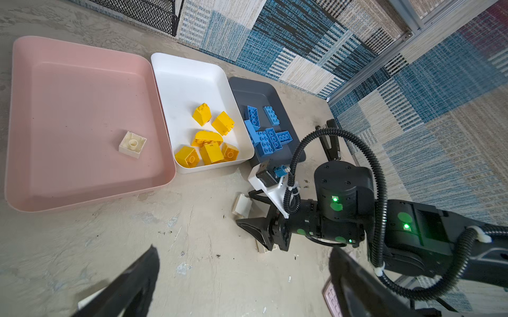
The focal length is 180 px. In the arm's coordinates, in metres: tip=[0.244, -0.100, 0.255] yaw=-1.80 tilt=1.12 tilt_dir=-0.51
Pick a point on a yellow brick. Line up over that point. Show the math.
Yellow brick: pixel (223, 123)
Spot straight below the gripper: (163, 270)
Gap right in the image ≈ 0.064 m
Gap up in the image ≈ 0.273 m
Image right, in the arm's axes = (cos(yaw), sin(yaw)) = (cos(-1.80), sin(-1.80)) = (-0.227, -0.974)
Image up, in the arm's axes = (-sin(yaw), cos(yaw)) = (0.974, -0.227)
Move = gap right * image right + gap up * image up = 0.064 * (-0.227, -0.974) + 0.273 * (0.974, -0.227) = (0.251, -0.124) m
Goal = tip + move = (0.244, -0.100) + (0.251, -0.124) = (0.495, -0.224) m
Distance to move = sqrt(0.251^2 + (-0.124)^2) = 0.280 m
Lined up to begin with (within 0.02 m)? 0.280 >= 0.02, so no
